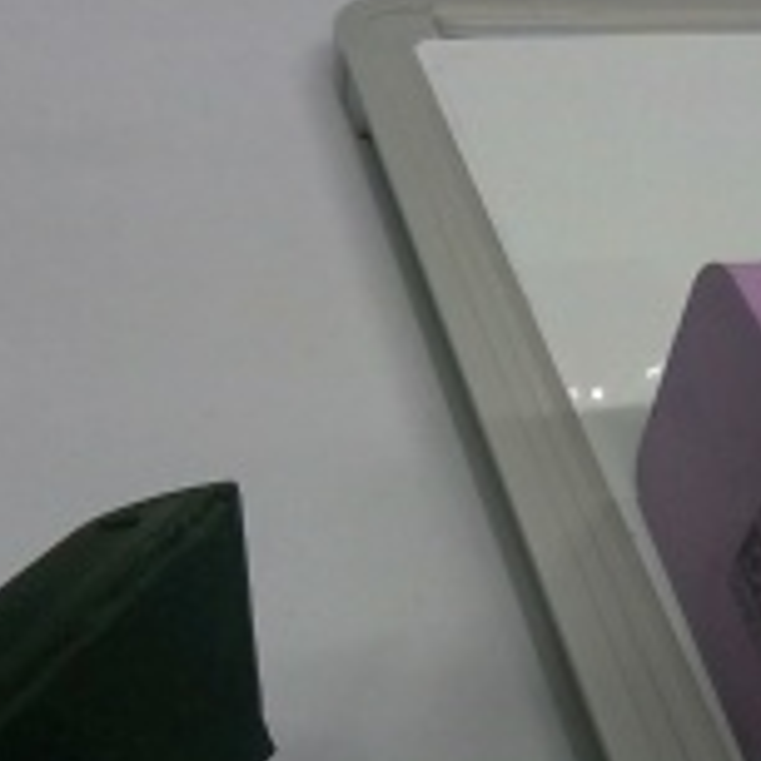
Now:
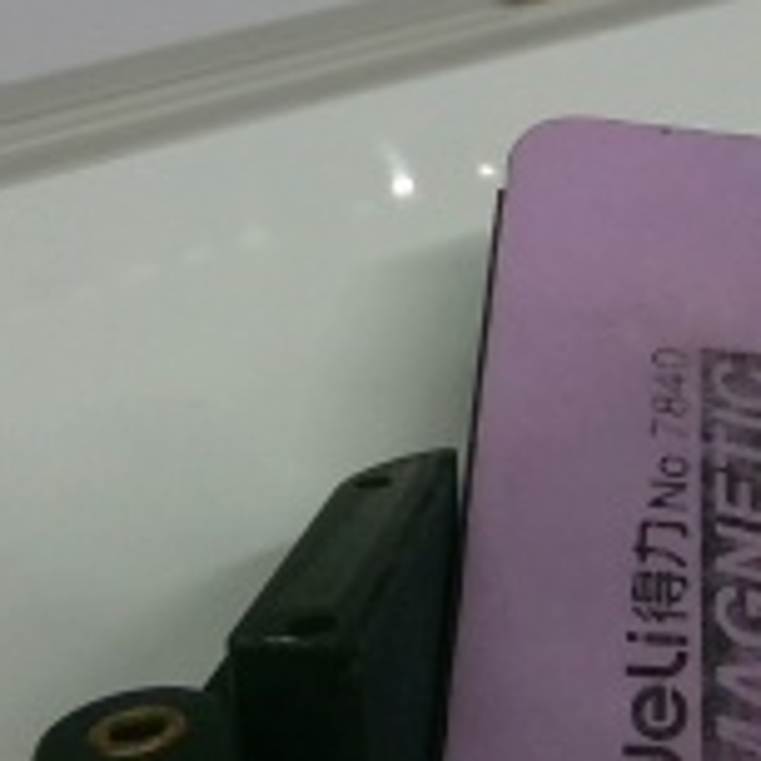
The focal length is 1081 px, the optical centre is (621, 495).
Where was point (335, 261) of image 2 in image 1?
out of view
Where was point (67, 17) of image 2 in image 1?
out of view
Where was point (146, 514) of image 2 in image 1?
out of view
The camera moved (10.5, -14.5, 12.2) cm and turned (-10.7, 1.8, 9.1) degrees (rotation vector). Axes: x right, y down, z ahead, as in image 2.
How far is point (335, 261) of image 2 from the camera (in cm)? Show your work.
In image 1: out of view, so can't triangulate
Depth ≈ 14.4 cm
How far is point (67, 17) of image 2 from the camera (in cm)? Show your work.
In image 1: out of view, so can't triangulate
Depth ≈ 17.0 cm
